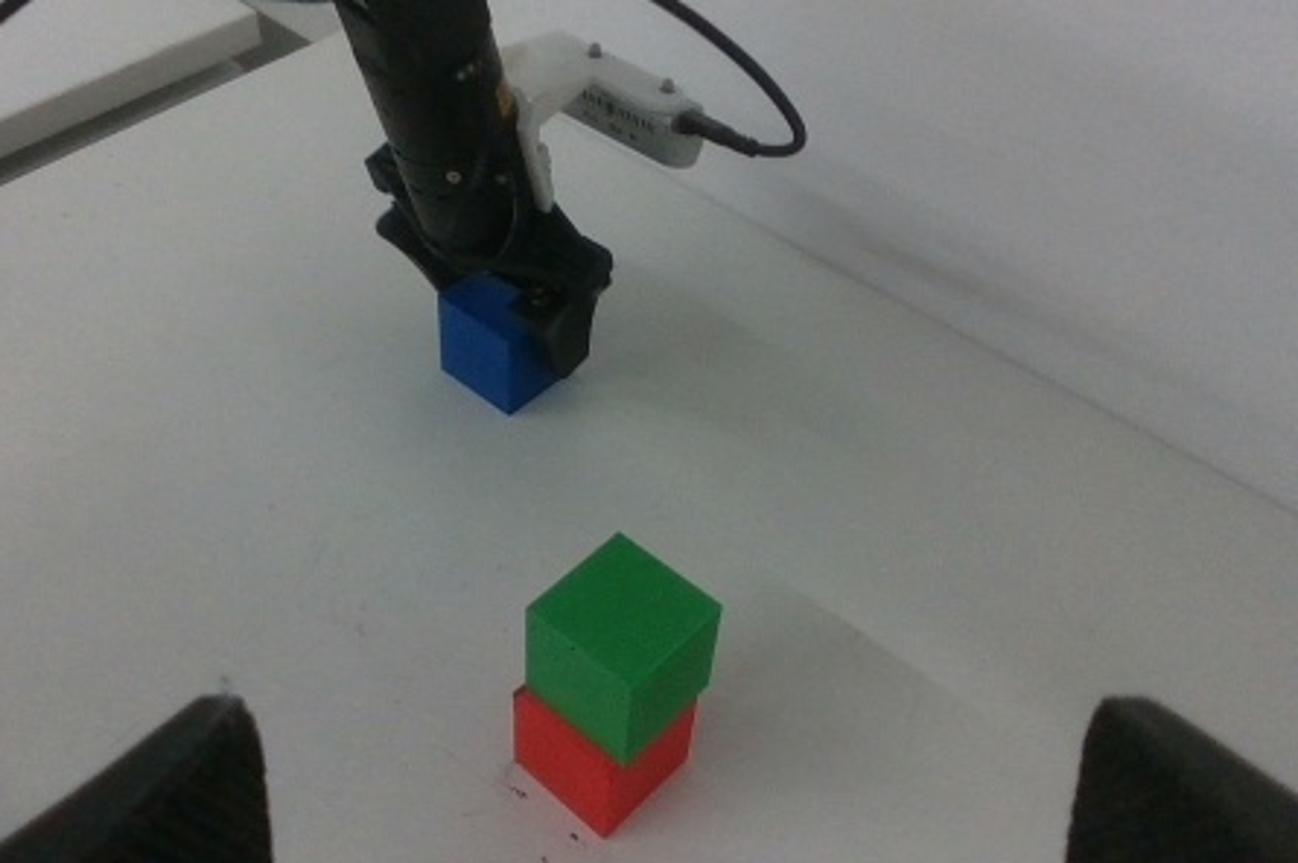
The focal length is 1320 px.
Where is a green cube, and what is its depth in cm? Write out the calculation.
Position in the image: (619, 622)
Endpoints: (555, 708), (683, 580)
Span in the image = sqrt((683 - 555)^2 + (708 - 580)^2) = 181 px
Real span: about 6.8 cm
Distance from the camera = focal length * real span / span in the image = 1320 * 6.8 / 181 = 49.6 cm
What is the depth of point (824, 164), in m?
0.73
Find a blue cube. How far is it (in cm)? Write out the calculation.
Position in the image: (491, 351)
Endpoints: (460, 284), (515, 410)
Span in the image = sqrt((515 - 460)^2 + (410 - 284)^2) = 137 px
Real span: about 6.7 cm
Distance from the camera = focal length * real span / span in the image = 1320 * 6.7 / 137 = 64.6 cm
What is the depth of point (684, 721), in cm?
50.7
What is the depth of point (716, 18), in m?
0.72
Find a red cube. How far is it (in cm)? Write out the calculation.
Position in the image: (602, 785)
Endpoints: (518, 758), (672, 771)
Span in the image = sqrt((672 - 518)^2 + (771 - 758)^2) = 155 px
Real span: about 6.1 cm
Distance from the camera = focal length * real span / span in the image = 1320 * 6.1 / 155 = 51.9 cm
